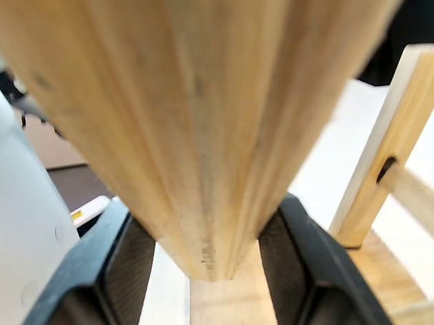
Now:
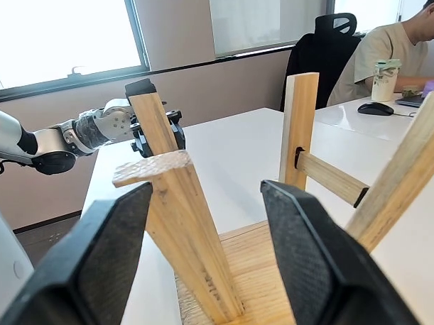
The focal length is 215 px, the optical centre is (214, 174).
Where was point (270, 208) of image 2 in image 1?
on the gripper
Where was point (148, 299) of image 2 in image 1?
[183, 276]
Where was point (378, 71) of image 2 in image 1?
out of view
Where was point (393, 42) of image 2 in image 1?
out of view
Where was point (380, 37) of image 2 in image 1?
out of view
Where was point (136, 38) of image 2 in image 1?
out of view
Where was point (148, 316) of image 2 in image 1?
[181, 294]
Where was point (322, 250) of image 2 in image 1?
on the gripper
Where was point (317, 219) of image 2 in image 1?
on the gripper
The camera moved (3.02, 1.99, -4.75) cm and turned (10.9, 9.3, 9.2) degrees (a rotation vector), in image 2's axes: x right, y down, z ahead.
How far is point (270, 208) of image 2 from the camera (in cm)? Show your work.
Same point in image 1: it moves with the camera, so can't triangulate
Depth by eye ≈ 9.4 cm
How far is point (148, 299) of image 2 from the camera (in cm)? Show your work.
Same point in image 1: (183, 276)
Lens distortion: small
With the camera's turn undone = (183, 276) rotated by (-10.9, -9.3, -9.2) degrees = (163, 344)
Shift in y = 344 − 299 = 45 px
Pixels from centre = 344 − 174 = 170 px
Depth = (focal length × move down − pixels from centre × move ahead) ÷ shift = (215 × 1.99 − 170 × (-4.75)) ÷ 45 = (427.85 − (-807.5)) ÷ 45 = 1235.35 ÷ 45 = 27.5 cm
